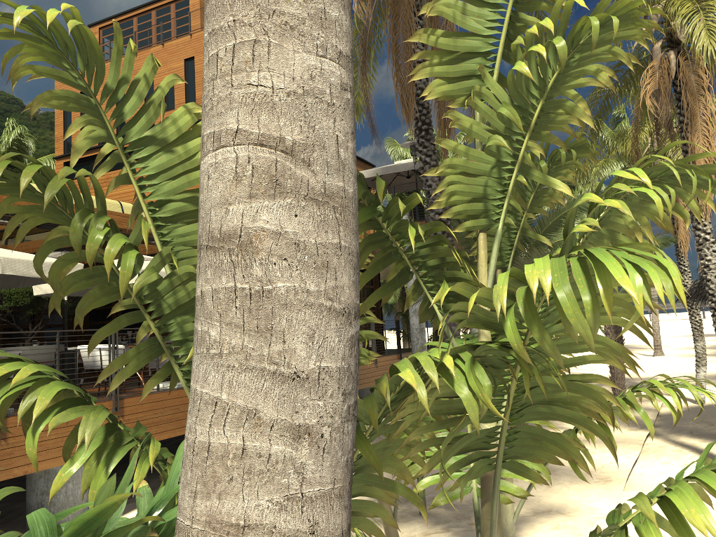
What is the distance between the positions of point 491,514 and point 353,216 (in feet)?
6.71

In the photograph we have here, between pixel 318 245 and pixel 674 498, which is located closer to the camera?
pixel 318 245

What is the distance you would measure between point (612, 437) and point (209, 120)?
429 centimetres

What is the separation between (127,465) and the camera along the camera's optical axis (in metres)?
12.8

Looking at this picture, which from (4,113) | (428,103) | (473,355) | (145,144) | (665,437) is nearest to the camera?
(473,355)

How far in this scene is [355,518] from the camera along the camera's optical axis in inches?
118

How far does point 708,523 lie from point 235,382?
6.22 feet

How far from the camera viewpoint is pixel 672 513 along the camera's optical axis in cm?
252

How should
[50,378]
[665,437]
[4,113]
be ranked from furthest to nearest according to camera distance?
1. [4,113]
2. [665,437]
3. [50,378]

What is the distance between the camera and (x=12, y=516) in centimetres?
949

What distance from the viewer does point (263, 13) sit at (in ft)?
4.74

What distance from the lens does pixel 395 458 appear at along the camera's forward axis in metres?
3.02

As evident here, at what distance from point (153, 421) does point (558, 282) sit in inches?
339

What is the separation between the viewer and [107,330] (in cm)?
297

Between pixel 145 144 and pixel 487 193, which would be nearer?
pixel 145 144

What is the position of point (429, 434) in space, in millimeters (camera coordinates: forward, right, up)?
(2960, 339, -788)

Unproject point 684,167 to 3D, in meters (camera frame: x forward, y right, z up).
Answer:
(3.29, 1.73, 0.54)

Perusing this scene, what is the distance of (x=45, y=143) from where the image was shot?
39.9 metres

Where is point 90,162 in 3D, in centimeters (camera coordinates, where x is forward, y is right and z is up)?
(2022, -874, 344)

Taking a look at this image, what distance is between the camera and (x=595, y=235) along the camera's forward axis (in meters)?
3.46

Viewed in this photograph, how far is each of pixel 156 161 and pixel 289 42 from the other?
5.21 ft

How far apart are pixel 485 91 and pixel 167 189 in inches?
65.5

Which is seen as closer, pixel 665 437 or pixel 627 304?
pixel 627 304
